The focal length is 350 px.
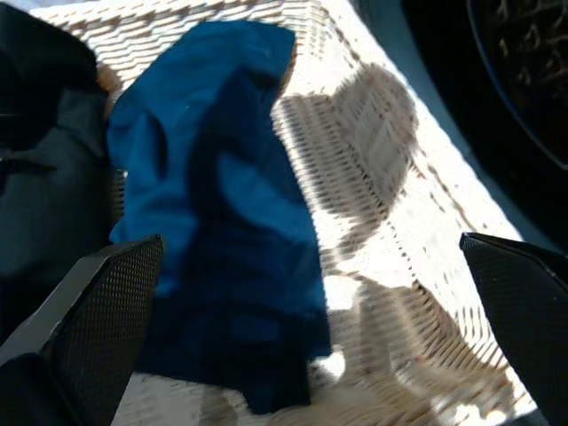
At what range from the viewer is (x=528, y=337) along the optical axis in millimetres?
79

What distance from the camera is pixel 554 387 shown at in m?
0.073

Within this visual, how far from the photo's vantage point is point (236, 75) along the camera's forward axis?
24.1cm

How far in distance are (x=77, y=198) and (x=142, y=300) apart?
15.8 centimetres

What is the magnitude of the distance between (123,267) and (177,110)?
0.554ft

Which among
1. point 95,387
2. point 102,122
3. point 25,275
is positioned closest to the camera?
point 95,387

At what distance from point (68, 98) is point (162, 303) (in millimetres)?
165

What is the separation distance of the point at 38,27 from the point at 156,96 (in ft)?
0.267

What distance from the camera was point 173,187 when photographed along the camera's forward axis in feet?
0.667

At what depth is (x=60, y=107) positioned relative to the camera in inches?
9.56

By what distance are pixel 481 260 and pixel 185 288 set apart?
0.159m

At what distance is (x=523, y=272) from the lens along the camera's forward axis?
0.079 metres

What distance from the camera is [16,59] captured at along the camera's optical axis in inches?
8.43

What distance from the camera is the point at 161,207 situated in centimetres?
20.1

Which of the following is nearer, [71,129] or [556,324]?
[556,324]

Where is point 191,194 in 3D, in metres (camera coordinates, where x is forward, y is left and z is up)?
(0.206, 0.054, 0.010)

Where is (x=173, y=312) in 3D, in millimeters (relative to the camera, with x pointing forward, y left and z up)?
(203, 64, -60)

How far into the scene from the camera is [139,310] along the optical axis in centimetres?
9.1

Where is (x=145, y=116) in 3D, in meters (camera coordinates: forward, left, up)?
(0.229, 0.090, 0.063)

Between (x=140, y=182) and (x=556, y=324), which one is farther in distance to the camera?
(x=140, y=182)

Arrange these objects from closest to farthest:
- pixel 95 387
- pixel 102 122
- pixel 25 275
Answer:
1. pixel 95 387
2. pixel 25 275
3. pixel 102 122

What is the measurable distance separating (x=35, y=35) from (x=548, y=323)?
295 millimetres

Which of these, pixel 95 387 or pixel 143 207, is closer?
pixel 95 387
